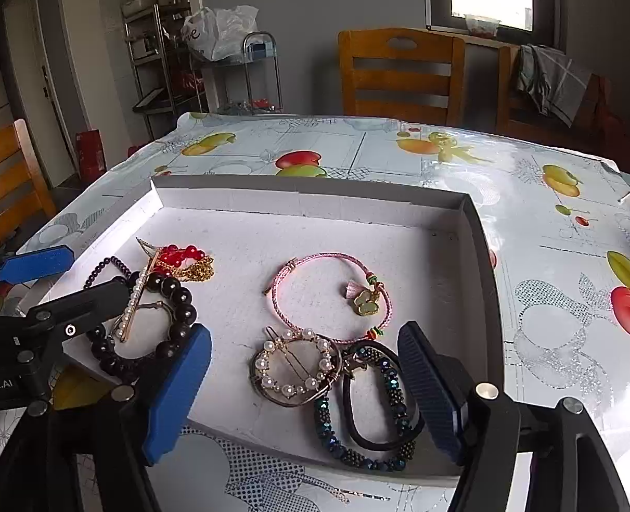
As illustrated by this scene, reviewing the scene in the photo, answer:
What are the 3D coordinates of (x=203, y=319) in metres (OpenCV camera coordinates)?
(-0.070, 0.040, 0.192)

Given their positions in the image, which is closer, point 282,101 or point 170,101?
point 282,101

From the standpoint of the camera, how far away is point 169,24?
1774 millimetres

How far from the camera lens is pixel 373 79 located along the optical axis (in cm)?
92.1

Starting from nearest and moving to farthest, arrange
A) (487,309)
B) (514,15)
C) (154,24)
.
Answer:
(487,309), (514,15), (154,24)

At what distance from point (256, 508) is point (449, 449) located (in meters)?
0.097

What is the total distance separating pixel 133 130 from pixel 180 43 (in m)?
0.776

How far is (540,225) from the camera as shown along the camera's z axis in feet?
0.808

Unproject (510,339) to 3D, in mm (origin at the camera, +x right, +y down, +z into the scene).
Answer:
(120, 52, 166)

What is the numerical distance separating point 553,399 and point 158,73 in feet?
9.216

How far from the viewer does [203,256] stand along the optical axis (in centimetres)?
23.2

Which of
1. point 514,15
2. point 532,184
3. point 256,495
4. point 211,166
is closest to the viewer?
point 256,495

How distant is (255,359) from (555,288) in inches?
8.54

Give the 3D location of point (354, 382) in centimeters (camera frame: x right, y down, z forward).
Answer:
(2.0, 6.5, 15.5)

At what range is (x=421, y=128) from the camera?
42.7cm

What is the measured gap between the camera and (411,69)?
930 mm

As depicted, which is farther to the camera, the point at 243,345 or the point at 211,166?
the point at 211,166

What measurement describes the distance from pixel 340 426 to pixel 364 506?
42mm

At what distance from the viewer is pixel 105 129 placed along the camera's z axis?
1802mm

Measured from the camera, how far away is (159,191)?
291 millimetres

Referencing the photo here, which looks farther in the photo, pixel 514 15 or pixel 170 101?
pixel 170 101

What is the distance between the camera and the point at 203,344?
0.102 metres

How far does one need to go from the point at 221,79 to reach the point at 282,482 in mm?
1487
